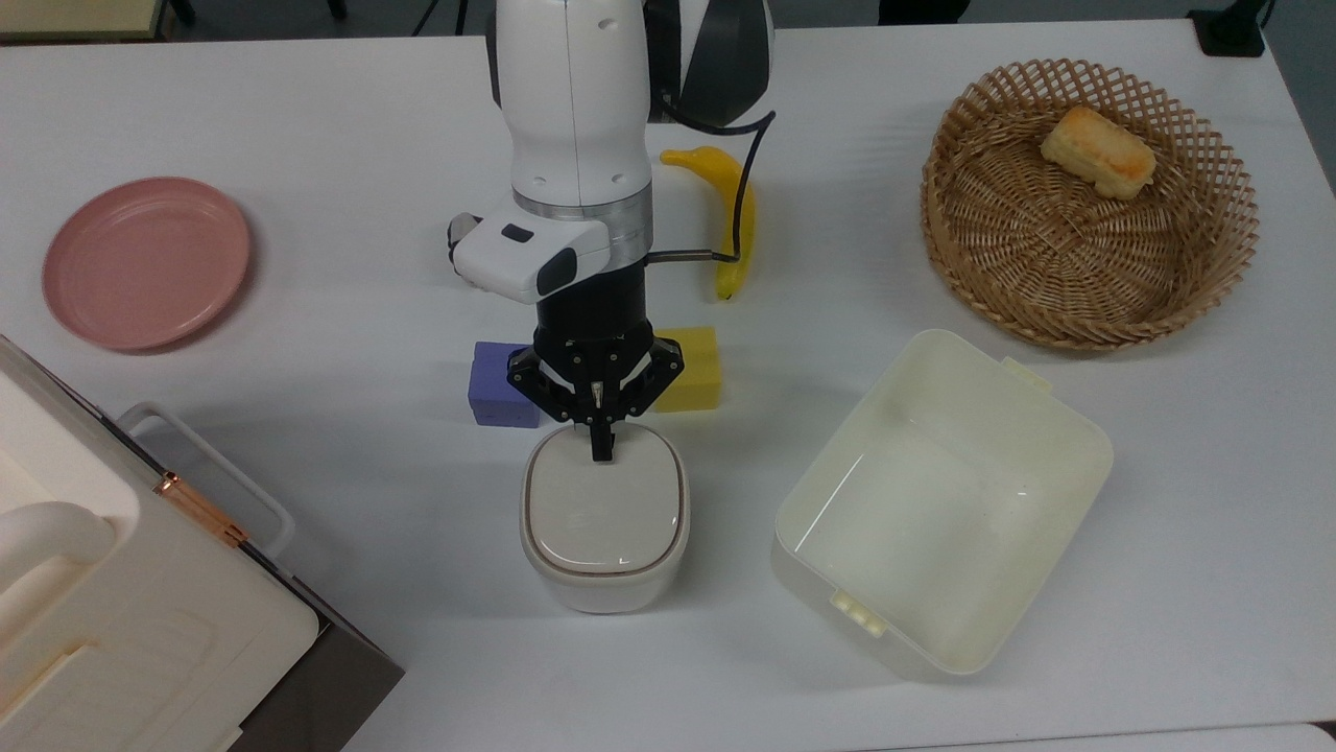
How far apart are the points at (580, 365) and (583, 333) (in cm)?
4.1
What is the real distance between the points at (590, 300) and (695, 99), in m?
0.15
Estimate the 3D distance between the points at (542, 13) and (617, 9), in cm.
4.0
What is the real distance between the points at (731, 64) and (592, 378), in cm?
23.1
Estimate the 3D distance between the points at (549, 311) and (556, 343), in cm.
3.8
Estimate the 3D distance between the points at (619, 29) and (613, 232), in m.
0.12
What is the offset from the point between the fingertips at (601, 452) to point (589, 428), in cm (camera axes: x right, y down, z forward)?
-0.8, -2.0, -2.5
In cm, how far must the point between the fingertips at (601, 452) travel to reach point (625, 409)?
5.5
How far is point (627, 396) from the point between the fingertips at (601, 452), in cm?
5.8
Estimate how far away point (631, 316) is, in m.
0.61
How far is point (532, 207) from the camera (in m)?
0.55
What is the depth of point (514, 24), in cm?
49.5
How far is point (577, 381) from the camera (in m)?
0.65
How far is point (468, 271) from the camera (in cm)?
55.2
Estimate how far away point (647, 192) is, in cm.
56.9
